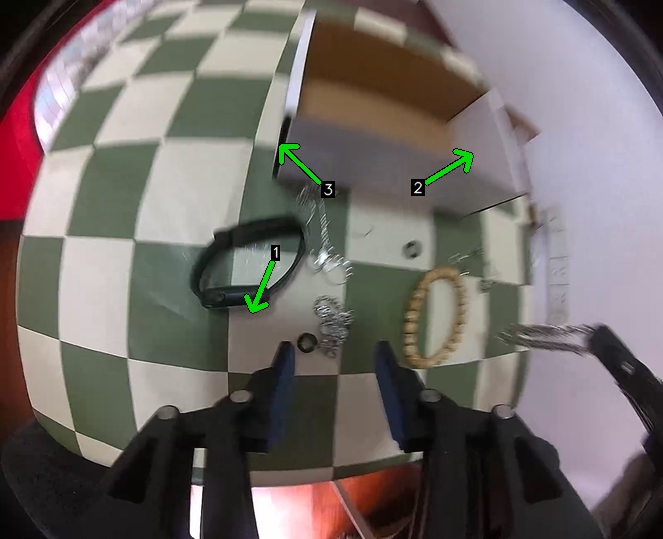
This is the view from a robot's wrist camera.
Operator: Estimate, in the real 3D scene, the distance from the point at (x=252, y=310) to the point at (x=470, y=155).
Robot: 234 millimetres
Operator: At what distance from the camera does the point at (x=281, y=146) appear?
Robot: 124 millimetres
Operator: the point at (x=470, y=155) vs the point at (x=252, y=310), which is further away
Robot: the point at (x=470, y=155)
